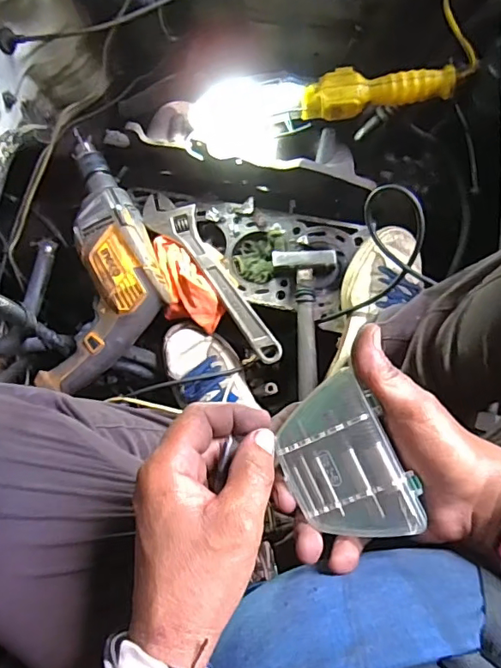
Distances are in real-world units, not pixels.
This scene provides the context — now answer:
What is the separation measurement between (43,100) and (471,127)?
615 millimetres

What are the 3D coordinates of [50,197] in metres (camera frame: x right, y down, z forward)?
(-0.416, -0.282, 1.051)

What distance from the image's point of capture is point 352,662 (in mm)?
242

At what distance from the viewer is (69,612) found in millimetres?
330

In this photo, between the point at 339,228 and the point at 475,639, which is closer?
the point at 475,639

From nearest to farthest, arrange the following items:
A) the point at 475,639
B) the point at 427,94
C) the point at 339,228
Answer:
the point at 475,639, the point at 427,94, the point at 339,228

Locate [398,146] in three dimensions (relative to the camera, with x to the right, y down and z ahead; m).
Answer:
(0.223, -0.283, 0.764)

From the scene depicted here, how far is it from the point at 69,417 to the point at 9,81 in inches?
20.65

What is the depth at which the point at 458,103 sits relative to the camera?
0.63 meters

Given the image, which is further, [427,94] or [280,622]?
[427,94]

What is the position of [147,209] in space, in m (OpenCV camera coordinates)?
(-0.145, -0.175, 0.714)

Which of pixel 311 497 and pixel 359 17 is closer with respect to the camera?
pixel 311 497

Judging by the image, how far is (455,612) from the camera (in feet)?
0.84

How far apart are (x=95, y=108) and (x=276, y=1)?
0.33 metres

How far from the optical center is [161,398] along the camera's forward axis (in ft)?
2.58

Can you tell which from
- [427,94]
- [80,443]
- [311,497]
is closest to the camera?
[311,497]

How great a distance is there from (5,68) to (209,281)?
0.38m

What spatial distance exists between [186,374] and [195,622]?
0.47 meters

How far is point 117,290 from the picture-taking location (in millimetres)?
634

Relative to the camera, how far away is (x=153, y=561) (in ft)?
0.82

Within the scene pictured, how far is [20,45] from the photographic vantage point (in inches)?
26.35

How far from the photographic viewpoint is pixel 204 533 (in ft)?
0.82
